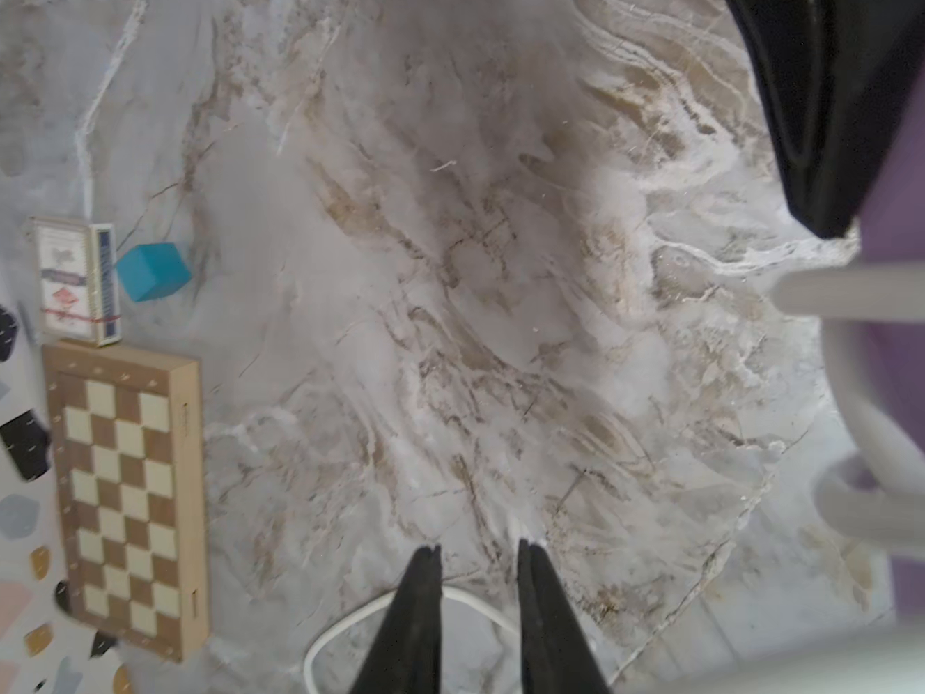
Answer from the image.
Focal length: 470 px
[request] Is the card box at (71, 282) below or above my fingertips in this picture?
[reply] above
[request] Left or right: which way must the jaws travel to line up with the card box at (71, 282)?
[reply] left
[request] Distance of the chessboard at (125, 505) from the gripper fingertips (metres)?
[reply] ~0.401 m
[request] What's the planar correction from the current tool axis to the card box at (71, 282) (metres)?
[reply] left: 0.312 m and down: 0.059 m
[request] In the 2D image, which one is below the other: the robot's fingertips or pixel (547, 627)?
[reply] pixel (547, 627)
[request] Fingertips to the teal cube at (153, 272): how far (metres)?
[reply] ~0.332 m
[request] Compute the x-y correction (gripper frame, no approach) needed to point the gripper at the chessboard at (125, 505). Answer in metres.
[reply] left: 0.278 m and down: 0.208 m
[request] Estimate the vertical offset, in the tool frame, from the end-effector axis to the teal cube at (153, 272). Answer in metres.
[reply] down: 0.040 m
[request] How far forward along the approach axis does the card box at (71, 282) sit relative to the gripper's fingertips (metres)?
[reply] ~0.263 m
